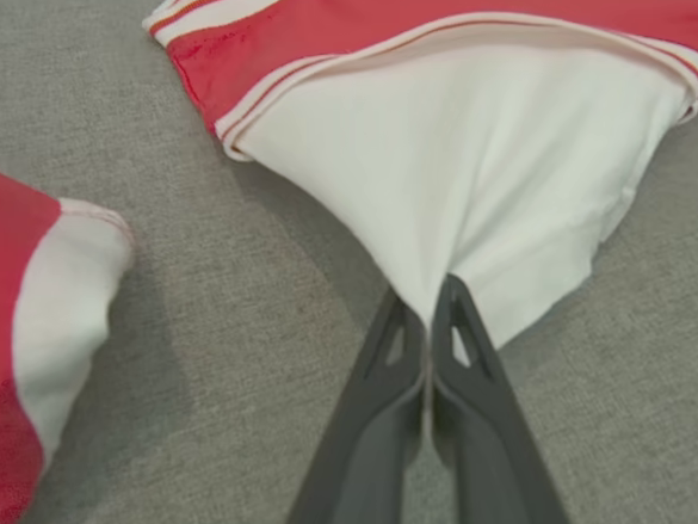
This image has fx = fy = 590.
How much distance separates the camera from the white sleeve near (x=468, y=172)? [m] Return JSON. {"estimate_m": 0.134}
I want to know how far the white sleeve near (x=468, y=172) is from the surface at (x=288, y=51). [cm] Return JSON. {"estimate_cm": 9.0}
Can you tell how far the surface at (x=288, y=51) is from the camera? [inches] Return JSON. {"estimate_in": 7.6}
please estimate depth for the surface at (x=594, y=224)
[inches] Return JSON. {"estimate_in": 5.8}
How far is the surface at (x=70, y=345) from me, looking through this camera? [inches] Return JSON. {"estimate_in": 4.2}
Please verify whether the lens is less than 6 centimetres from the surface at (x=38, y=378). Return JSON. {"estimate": false}
